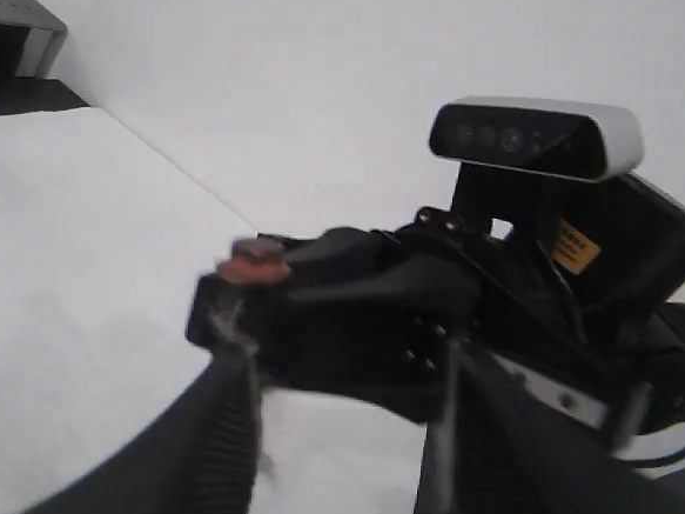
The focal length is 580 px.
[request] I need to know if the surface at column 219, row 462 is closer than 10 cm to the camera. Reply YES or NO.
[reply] YES
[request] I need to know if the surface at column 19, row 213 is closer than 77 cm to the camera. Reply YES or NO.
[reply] YES
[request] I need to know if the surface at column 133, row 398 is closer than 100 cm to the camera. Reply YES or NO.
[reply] YES
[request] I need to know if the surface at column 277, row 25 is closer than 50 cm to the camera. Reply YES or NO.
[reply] NO
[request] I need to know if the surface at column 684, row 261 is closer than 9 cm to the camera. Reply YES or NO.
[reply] NO
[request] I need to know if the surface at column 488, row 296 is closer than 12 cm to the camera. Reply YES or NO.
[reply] NO
